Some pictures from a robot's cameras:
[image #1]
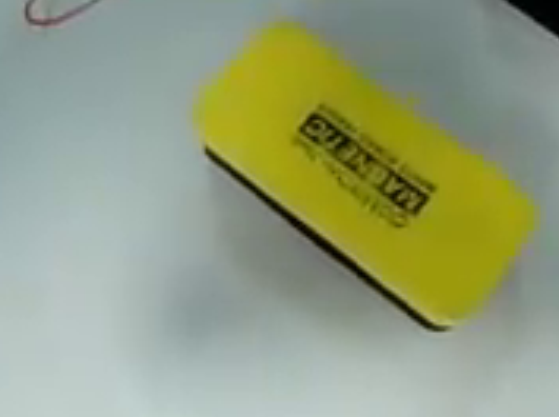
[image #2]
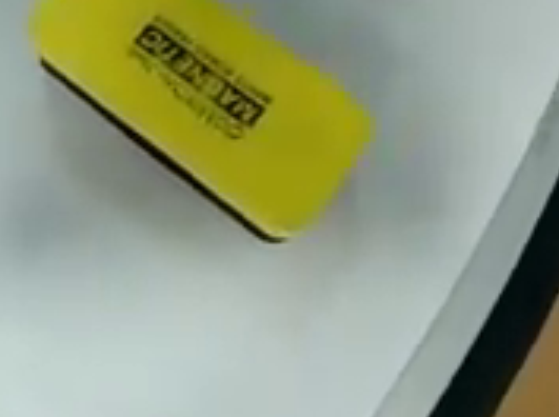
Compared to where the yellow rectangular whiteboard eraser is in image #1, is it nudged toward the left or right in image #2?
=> left
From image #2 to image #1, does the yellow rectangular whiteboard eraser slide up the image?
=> no
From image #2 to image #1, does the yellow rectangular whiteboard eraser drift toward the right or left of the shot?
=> right
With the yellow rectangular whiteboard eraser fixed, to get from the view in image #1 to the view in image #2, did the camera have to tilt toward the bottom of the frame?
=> yes
